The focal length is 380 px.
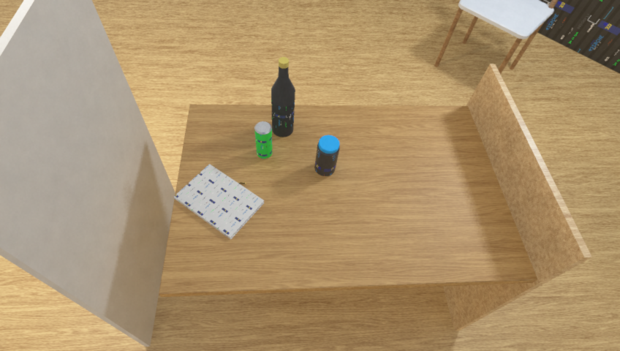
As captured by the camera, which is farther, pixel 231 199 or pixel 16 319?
pixel 16 319

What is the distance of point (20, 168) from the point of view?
747mm

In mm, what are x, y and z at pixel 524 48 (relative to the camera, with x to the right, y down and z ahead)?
(1409, -833, 2473)

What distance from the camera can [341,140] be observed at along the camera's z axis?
133.2 centimetres

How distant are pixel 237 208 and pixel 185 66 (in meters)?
1.606

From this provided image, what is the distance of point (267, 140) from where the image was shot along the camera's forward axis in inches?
46.72

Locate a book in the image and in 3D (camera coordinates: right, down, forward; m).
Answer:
(219, 200), at (-0.275, 0.077, 1.146)

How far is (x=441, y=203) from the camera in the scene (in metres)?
1.212

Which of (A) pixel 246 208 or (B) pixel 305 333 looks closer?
(A) pixel 246 208

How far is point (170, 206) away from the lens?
1.803 m

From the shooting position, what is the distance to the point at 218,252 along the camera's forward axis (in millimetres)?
1068

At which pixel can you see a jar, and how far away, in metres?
[327, 155], 1.140 metres

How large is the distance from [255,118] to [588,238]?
1772 millimetres

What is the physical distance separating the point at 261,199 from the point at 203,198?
17.5 centimetres

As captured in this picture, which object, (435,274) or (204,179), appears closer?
(435,274)

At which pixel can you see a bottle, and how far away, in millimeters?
[283,102], 1179 millimeters

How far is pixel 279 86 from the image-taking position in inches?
45.21

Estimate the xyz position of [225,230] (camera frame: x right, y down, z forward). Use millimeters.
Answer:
(-245, 160, 1092)

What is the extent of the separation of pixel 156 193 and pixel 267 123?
709mm

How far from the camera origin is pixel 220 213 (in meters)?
1.121

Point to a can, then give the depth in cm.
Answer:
(263, 140), 117.6 cm
